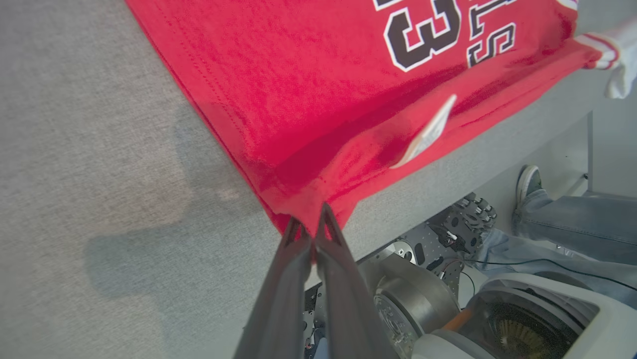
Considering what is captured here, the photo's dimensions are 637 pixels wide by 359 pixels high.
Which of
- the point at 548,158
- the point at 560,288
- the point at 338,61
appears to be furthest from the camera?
the point at 548,158

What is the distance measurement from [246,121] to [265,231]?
0.08 metres

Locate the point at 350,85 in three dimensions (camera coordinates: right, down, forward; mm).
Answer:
(23, -65, 179)

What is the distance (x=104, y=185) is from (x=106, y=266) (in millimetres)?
50

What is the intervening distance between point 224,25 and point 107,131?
8.6 cm

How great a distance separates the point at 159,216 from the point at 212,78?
8.8cm

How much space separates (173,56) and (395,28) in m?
0.15

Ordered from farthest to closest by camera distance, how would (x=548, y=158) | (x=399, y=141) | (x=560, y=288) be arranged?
(x=548, y=158) → (x=560, y=288) → (x=399, y=141)

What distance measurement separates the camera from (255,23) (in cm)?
14.5

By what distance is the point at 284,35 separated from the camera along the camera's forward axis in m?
0.15

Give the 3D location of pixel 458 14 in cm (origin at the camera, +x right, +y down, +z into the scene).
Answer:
(12.1, -13.8, 20.6)

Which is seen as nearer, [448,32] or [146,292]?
[146,292]

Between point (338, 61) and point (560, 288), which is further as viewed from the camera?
point (560, 288)

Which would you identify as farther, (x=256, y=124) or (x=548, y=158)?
(x=548, y=158)

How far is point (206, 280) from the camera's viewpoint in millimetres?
170

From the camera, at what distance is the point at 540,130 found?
321 millimetres

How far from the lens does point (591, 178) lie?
3.517ft

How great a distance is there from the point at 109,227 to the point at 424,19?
0.26 metres

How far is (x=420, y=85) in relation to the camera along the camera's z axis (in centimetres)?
20.9

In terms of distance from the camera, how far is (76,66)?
4.66 inches

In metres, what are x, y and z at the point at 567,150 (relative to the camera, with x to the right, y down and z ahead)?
(1.034, -0.099, 0.978)

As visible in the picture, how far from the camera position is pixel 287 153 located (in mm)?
168

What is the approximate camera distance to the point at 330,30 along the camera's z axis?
0.539 feet
